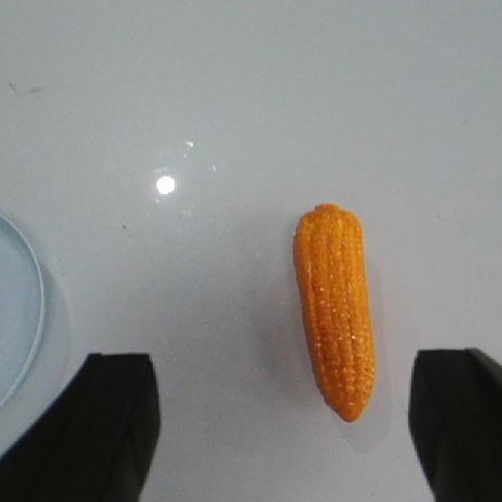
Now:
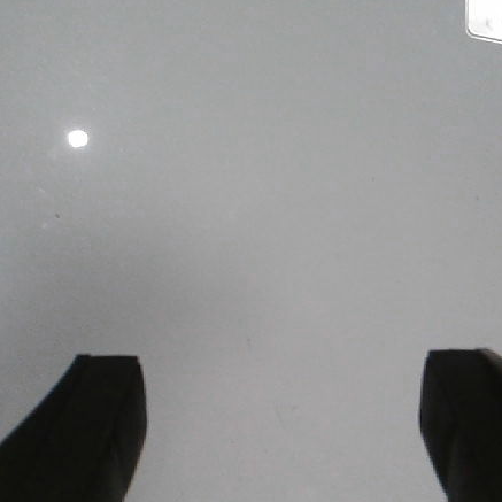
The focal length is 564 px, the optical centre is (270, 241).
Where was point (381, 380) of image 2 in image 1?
out of view
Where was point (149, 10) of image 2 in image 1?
[184, 0]
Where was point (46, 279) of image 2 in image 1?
[121, 293]
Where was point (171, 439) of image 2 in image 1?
[283, 449]
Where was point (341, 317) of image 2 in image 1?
[458, 281]
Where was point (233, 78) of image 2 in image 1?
[283, 47]
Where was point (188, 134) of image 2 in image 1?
[245, 115]
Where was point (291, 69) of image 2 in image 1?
[344, 22]
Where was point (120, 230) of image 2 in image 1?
[189, 228]
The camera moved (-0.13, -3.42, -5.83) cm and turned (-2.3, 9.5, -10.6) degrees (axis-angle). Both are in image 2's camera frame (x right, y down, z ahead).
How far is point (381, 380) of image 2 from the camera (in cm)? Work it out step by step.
Same point in image 1: out of view, so can't triangulate
Estimated depth ~ 44.9 cm
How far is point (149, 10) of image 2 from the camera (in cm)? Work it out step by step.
Same point in image 1: (184, 0)
Lens distortion: small
With the camera's turn undone = (184, 0) rotated by (2.3, -9.5, 10.6) degrees = (134, -57)
Parallax in y = -57 - 10 = -67 px
Pixels from centre = -57 - 241 = -298 px
Depth = (focal length * move down - pixels from centre * move ahead) / parallax = (564 * (-3.42) - (-298) * (-5.83)) / (-67) = (-1928.88 - 1737.34) / (-67) = -3666.22 / (-67) = 54.7 cm
